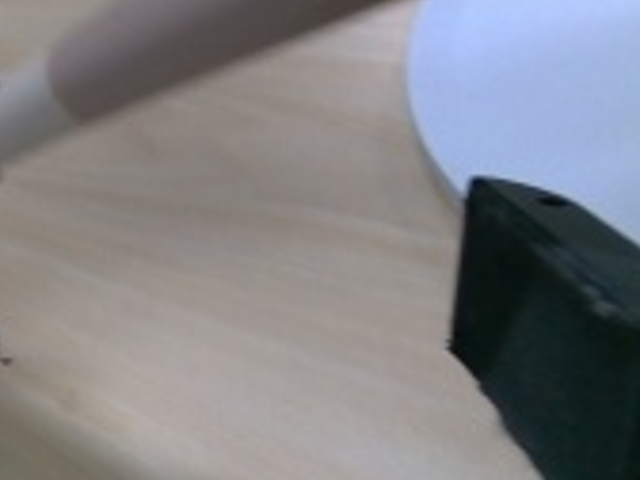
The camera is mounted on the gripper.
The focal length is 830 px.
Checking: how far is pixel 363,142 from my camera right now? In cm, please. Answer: 24.5 centimetres
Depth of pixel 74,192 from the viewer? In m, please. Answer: 0.276 metres
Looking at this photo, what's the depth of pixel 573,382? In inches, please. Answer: 3.6 inches
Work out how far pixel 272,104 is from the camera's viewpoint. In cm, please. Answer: 27.1 centimetres
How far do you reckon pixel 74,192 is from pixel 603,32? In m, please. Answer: 0.167 metres
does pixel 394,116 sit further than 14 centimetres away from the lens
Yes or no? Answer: yes
